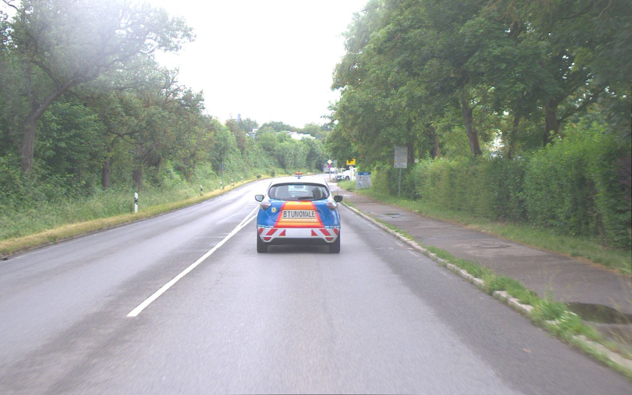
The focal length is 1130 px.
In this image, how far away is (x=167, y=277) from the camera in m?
16.9

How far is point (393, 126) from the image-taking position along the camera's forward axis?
66.0 m

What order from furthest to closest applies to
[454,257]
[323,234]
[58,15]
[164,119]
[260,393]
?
[164,119], [58,15], [323,234], [454,257], [260,393]

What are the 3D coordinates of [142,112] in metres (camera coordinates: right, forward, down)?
(-8.68, 56.99, -4.07)

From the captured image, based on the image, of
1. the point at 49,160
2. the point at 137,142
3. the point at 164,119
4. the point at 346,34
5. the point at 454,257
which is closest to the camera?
the point at 454,257

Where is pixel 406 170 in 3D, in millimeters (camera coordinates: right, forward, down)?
(5806, 70475, -1451)

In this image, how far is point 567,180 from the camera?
2625 centimetres

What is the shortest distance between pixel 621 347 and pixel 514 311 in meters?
3.20

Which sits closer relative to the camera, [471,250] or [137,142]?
[471,250]

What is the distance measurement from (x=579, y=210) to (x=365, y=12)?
124ft

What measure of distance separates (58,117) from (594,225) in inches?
1102

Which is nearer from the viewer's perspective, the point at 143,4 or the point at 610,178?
the point at 610,178

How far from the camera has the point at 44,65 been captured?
153ft

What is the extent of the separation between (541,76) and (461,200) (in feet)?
48.8

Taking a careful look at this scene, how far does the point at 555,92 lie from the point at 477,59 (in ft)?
8.83

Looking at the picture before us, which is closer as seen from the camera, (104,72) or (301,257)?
(301,257)

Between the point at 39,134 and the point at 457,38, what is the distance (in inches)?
674

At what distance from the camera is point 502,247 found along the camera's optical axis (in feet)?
74.7

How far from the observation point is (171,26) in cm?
4107

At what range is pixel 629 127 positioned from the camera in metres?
20.7

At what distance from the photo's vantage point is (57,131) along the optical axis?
154 ft

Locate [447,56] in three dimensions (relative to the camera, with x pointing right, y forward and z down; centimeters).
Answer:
(411, 3471, -419)

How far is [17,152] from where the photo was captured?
43.8 meters
